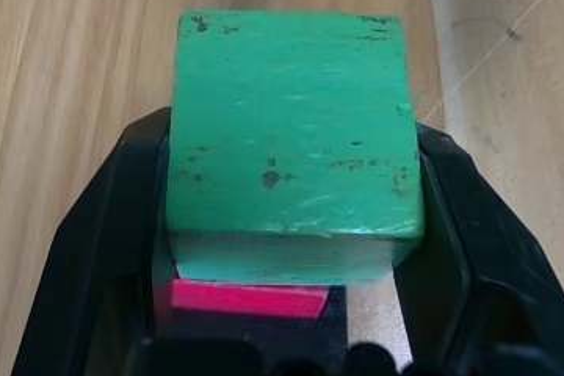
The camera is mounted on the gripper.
(1) 20 mm: is the green block wider than that? Answer yes or no.
Solution: Yes.
(2) What is the depth value of the green block?
Solution: About 100 mm.
